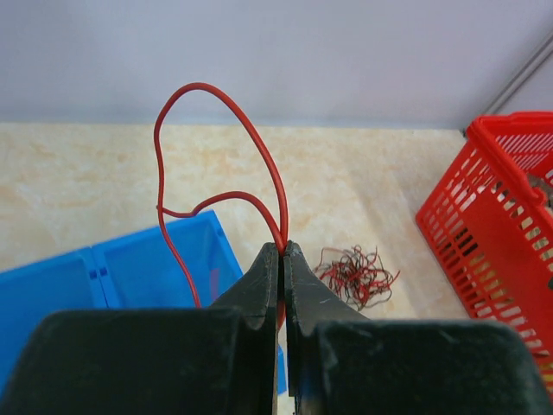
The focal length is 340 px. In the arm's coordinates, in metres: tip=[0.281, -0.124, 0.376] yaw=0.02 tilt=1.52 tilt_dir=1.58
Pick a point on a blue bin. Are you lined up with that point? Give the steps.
Blue bin: pixel (131, 271)
Spot straight below the gripper: (214, 388)
Gap right in the image ≈ -0.129 m
Gap up in the image ≈ 0.126 m
Image right, in the arm's axes = (cos(yaw), sin(yaw)) = (cos(0.02), sin(0.02)) = (1.000, 0.020)
Image up, in the arm's axes = (-sin(yaw), cos(yaw)) = (-0.020, 1.000)
Move = gap right × image right + gap up × image up = -0.129 × (1.000, 0.020) + 0.126 × (-0.020, 1.000) = (-0.132, 0.123) m
Target = tip + move = (0.281, -0.124) + (-0.132, 0.123) = (0.149, -0.001) m
Length of the move = √((-0.132)² + 0.123²) = 0.180 m
Lined up (within 0.02 m)? 0.180 ≥ 0.02, so no
